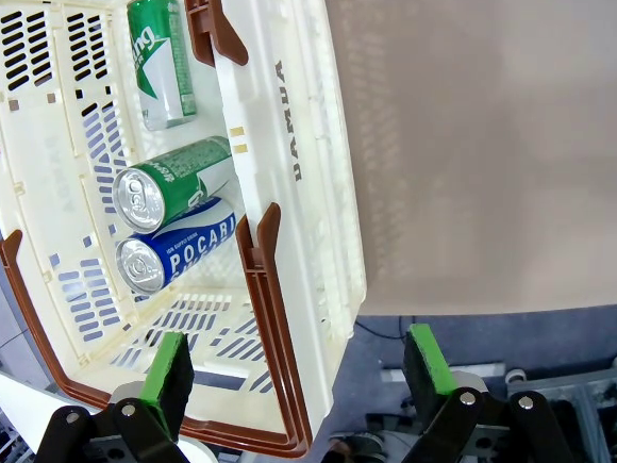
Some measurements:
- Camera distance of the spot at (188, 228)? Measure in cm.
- 32.8 cm
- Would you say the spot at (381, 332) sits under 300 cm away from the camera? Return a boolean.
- True
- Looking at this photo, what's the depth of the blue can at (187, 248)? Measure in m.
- 0.321 m
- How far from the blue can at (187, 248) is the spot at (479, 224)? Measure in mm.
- 263 mm
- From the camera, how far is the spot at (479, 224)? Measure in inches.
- 13.1 in
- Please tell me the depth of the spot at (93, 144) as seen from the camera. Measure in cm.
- 34.5 cm
